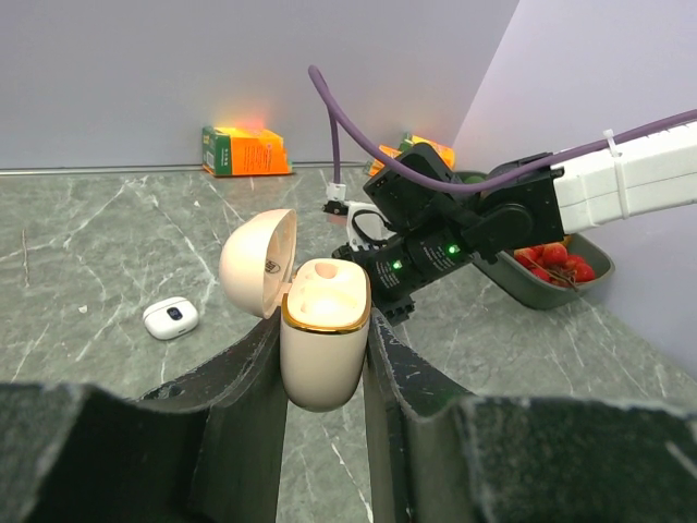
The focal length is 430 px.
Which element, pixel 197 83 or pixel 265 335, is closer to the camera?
pixel 265 335

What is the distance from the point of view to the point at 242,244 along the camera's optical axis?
10.4 centimetres

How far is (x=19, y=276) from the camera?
1.524 feet

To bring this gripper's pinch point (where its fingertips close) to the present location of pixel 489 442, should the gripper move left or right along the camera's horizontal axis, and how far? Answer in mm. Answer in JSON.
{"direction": "right", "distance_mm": 17}

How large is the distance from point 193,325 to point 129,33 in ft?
1.40

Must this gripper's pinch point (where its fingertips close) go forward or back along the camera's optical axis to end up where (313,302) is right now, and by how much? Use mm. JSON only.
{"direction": "back", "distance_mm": 35}

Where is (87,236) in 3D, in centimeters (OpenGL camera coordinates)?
(-33.1, 3.5, -53.9)

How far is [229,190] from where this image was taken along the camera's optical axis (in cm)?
71.3

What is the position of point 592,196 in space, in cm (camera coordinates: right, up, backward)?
(18.9, 5.2, -32.6)

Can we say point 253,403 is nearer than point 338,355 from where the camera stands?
Yes

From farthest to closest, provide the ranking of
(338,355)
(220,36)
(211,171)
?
(211,171) → (220,36) → (338,355)

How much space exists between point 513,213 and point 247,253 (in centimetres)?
28.8

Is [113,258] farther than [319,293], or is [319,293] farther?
[113,258]

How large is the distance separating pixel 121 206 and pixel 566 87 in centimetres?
81.2

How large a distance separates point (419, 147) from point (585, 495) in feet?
1.20

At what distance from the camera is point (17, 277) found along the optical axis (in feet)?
1.52

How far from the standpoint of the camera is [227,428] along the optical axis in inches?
2.52

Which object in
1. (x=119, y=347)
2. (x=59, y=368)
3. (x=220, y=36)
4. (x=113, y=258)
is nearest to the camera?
(x=59, y=368)

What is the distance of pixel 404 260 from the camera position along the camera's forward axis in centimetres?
41.4

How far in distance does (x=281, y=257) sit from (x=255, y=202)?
0.60 metres

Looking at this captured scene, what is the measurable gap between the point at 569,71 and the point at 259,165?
1.996 ft

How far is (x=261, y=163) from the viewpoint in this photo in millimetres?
758

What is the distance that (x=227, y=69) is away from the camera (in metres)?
0.69

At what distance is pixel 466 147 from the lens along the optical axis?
102.0 cm

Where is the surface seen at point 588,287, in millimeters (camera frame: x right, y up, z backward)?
(389, -37, -682)

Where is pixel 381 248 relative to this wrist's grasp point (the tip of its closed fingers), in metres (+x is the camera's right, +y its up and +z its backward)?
(0.042, 0.033, -0.293)

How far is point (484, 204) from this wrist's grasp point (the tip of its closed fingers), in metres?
0.25
